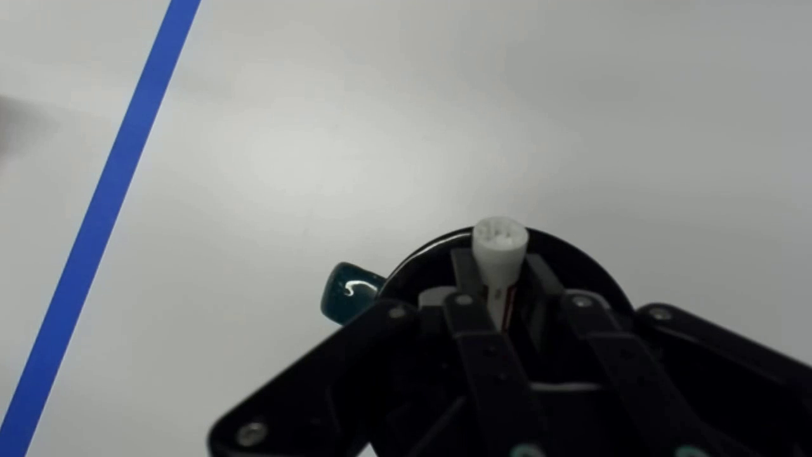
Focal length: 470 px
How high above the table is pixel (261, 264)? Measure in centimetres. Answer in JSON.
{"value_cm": 0.0}
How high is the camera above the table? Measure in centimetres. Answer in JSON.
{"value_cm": 26.5}
